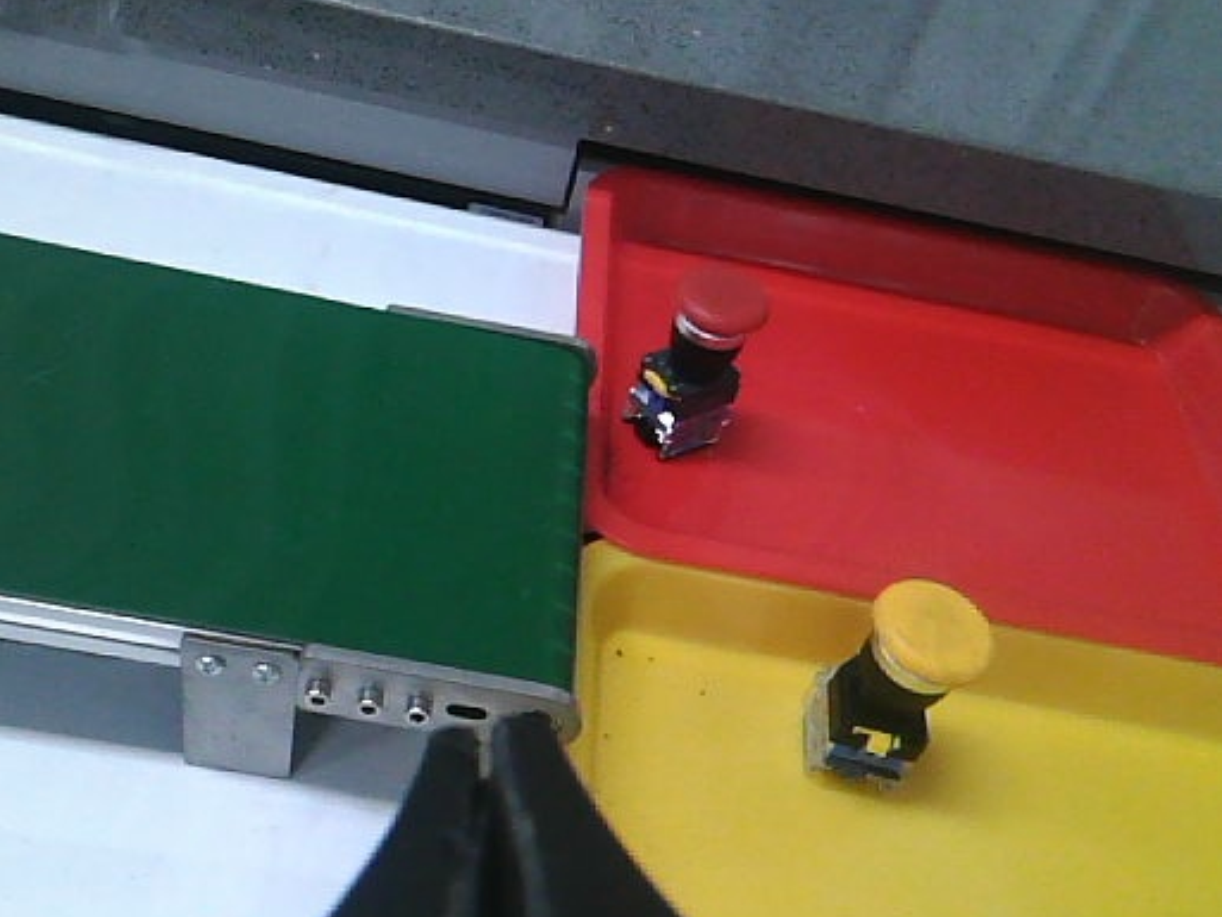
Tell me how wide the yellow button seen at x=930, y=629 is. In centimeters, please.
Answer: Around 3.5 cm, I'd say.
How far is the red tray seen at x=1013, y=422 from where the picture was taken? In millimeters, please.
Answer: I'd estimate 551 mm.
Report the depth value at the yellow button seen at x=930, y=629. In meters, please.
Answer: Somewhere near 0.359 m.
